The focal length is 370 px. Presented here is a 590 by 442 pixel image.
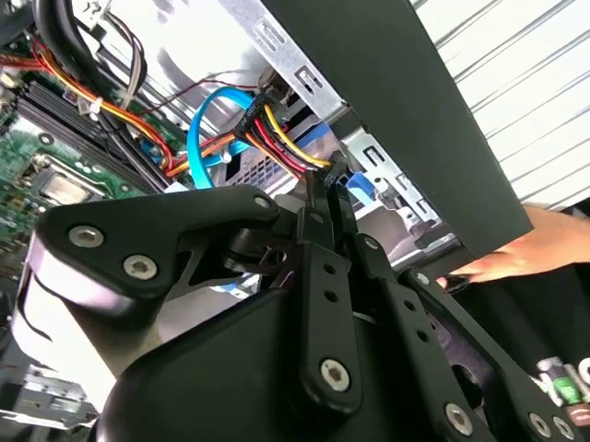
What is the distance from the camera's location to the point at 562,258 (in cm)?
42.7

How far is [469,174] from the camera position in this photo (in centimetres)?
17.2

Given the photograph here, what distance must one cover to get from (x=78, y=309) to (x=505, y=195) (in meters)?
0.19

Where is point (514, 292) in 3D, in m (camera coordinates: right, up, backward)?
(0.335, -0.111, -0.549)

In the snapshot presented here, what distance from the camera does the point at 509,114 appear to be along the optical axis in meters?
0.35

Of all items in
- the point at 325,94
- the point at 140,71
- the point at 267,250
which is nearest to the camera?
the point at 267,250

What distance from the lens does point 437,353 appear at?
0.267 ft

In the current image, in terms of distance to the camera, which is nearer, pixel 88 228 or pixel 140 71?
pixel 88 228

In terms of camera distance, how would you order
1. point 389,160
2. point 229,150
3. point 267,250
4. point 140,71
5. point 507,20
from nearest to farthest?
point 267,250 < point 389,160 < point 140,71 < point 229,150 < point 507,20

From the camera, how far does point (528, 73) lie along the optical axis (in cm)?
32.5

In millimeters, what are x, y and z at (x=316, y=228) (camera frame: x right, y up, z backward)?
(8, -3, -124)

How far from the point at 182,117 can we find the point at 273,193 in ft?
0.54

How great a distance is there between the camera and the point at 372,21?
123 mm

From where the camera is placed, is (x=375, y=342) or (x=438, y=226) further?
(x=438, y=226)

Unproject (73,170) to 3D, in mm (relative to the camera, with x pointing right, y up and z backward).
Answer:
(-201, 44, -330)

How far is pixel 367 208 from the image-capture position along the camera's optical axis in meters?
0.21

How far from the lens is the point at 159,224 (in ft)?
0.28

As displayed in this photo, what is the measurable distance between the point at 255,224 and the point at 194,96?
0.788ft

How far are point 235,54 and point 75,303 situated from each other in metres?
0.27

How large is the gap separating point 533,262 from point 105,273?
485mm

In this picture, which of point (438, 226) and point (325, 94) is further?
point (438, 226)

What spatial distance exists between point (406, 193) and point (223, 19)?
197 mm

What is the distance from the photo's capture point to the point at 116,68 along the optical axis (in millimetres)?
287
